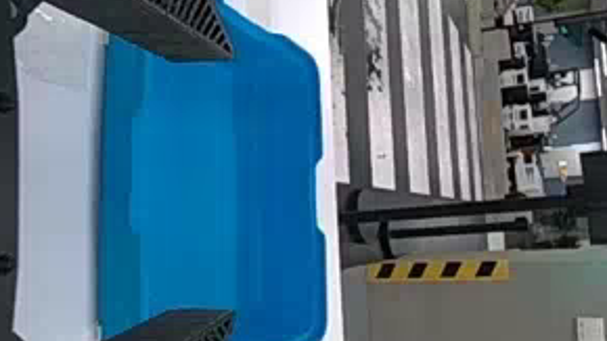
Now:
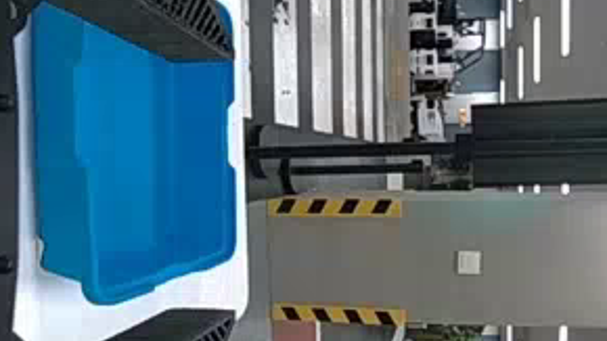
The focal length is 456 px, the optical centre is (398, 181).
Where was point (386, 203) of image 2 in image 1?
[490, 265]
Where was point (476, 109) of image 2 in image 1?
[585, 157]
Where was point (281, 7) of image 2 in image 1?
[375, 75]
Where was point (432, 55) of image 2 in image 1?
[525, 110]
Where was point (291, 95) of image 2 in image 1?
[388, 158]
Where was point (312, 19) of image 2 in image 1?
[405, 85]
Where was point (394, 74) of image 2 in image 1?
[488, 132]
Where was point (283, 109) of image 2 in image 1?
[380, 173]
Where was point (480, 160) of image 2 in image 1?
[595, 212]
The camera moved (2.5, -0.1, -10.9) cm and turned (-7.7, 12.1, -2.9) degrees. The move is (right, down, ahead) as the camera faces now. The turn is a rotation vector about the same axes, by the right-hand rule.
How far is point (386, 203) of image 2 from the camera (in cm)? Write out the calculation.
Same point in image 1: (490, 265)
Lens distortion: small
Corrected for the turn = (490, 265) rotated by (7.7, -12.1, 2.9) degrees = (389, 204)
Disparity in x = 389 - 386 = 3 px, too small to triangulate
Depth ≈ 257.8 cm
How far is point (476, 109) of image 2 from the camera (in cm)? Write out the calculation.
Same point in image 1: (585, 157)
Lens distortion: small
Corrected for the turn = (585, 157) rotated by (7.7, -12.1, 2.9) degrees = (484, 105)
Disparity in x = 484 - 476 = 8 px, too small to triangulate
Depth ≈ 184.9 cm
